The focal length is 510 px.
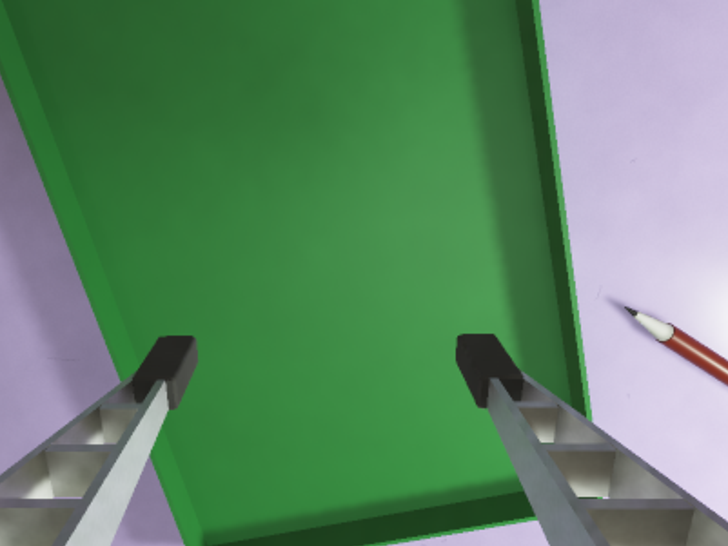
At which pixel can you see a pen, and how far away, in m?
(710, 361), 0.258 m

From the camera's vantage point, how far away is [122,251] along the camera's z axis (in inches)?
9.06

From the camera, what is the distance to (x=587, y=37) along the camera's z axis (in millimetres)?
216

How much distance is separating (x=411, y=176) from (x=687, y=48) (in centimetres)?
12.3

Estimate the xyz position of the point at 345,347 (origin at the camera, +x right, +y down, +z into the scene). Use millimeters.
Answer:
(-10, 36, 253)

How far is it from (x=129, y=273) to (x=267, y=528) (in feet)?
0.527

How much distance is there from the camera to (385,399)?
264mm

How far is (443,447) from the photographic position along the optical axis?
275 millimetres

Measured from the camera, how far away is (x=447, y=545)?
300 millimetres

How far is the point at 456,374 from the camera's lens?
10.30 inches

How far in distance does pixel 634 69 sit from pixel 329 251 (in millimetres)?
150

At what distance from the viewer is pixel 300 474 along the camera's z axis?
0.907 ft

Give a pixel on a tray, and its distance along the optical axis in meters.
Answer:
(302, 160), 0.222 meters

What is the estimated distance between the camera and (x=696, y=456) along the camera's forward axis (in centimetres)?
28.8

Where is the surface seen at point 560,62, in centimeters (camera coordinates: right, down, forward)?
(8.1, -8.9, 21.8)
